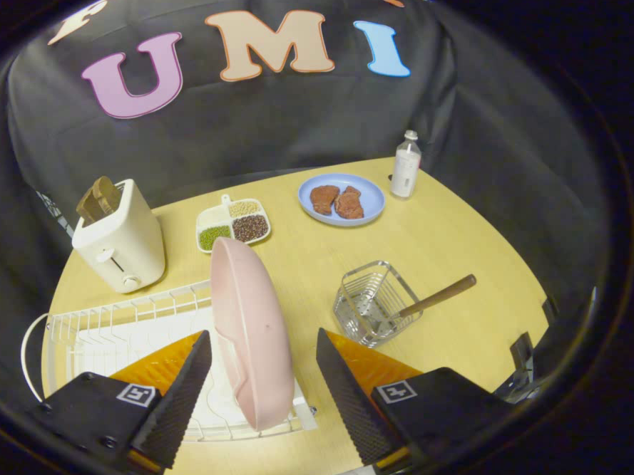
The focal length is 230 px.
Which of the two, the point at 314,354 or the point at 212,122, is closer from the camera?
the point at 314,354

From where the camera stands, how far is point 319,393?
24.8cm

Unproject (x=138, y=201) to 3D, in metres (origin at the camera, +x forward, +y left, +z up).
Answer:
(0.371, 0.358, 0.092)

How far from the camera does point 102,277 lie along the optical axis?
0.274m

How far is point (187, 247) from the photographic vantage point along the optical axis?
1.485 feet

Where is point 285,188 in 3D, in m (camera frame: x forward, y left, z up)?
(0.645, 0.085, 0.160)

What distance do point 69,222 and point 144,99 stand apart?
63.1 cm

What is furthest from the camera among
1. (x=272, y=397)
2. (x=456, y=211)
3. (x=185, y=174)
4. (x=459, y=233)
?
(x=185, y=174)

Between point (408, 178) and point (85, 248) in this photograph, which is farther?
point (408, 178)

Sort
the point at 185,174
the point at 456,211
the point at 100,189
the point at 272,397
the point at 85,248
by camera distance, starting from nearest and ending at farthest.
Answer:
the point at 272,397 < the point at 85,248 < the point at 100,189 < the point at 456,211 < the point at 185,174

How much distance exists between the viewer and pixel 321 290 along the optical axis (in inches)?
15.23

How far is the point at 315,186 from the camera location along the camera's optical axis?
62.8 cm

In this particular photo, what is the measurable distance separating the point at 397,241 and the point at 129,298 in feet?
1.872

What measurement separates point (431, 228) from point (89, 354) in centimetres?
80.4

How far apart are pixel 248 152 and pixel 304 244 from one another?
1.557 feet

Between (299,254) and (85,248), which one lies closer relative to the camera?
(85,248)

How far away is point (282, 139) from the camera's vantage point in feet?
2.408

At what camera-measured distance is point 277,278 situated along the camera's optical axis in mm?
403

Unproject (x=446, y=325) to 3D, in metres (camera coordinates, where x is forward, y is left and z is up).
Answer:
(0.330, -0.232, -0.165)

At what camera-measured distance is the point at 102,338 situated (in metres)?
0.245

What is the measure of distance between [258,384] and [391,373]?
70 mm

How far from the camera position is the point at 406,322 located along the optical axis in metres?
0.281

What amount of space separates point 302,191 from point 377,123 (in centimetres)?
50.5
